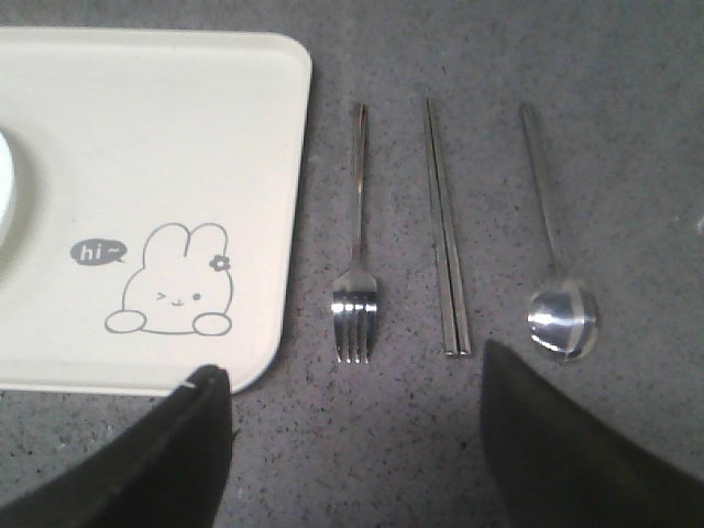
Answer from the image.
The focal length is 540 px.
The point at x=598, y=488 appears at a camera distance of 68mm.
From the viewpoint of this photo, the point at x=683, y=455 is 258mm away.
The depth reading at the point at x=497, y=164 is 346mm.
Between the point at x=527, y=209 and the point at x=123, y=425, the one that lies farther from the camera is the point at x=527, y=209.
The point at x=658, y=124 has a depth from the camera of 360mm.
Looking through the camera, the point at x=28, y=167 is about 344mm away.
